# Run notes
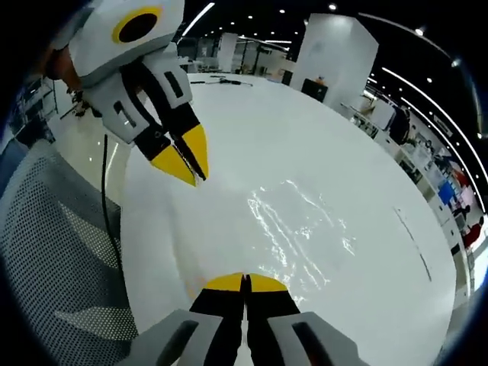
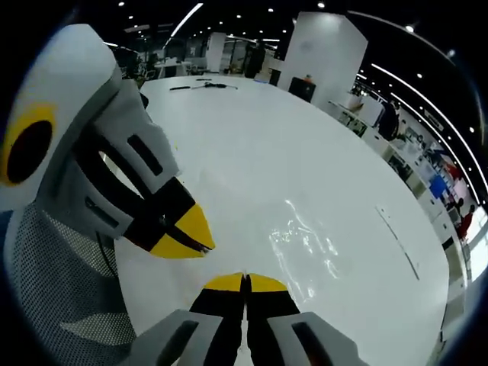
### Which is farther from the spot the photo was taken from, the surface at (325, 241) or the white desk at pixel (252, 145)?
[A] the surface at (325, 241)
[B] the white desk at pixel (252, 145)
B

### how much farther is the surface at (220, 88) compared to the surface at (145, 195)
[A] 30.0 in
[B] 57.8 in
A

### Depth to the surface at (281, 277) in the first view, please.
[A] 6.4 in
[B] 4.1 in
A

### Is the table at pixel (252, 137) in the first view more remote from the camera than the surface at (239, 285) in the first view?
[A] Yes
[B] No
A

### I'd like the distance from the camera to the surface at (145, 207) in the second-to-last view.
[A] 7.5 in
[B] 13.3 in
A

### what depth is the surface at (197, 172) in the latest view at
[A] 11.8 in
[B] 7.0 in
A

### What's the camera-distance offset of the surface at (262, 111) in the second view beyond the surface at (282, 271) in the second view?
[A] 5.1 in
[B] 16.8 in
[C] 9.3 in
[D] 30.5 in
B

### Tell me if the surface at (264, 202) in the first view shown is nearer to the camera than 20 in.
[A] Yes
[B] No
A

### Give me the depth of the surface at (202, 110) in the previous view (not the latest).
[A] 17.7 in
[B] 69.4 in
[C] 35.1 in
A

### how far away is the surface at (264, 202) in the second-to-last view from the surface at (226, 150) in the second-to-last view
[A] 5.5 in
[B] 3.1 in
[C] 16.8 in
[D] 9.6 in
A

